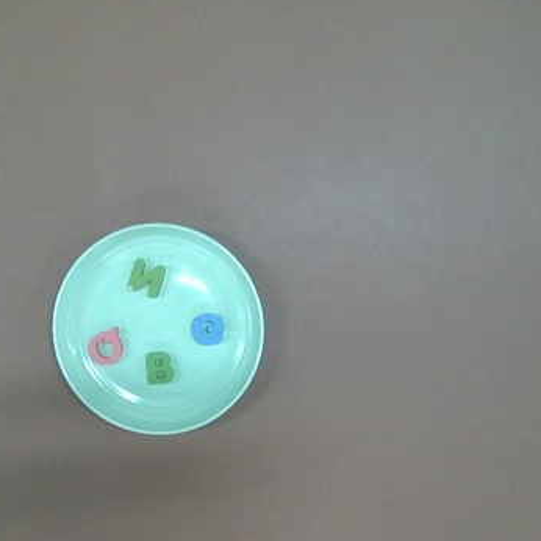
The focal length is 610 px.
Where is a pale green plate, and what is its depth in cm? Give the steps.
Pixel: (157, 326)
Edge pixels: (53, 329), (263, 329)
Size in the image = 263 − 53 = 210 px
Physical size ≈ 19.8 cm
Distance = focal length × physical size / size in the image = 610 × 19.8 / 210 = 57.5 cm
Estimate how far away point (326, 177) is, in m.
0.571
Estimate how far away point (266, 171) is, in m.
0.571
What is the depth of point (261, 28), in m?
0.555
